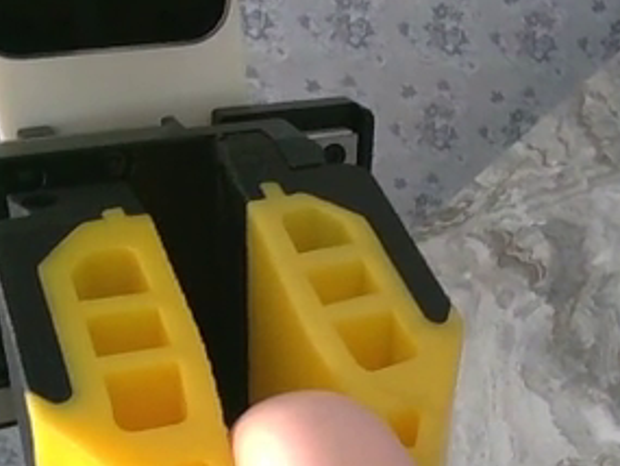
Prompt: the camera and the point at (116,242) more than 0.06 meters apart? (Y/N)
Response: Y

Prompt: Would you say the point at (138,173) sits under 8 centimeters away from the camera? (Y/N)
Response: N

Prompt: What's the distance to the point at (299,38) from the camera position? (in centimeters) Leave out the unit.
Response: 70.9

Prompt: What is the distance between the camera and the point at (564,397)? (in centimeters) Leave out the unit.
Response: 52.9

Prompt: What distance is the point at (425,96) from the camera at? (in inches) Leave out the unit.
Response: 29.9

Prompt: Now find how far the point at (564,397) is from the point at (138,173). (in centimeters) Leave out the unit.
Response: 43.4

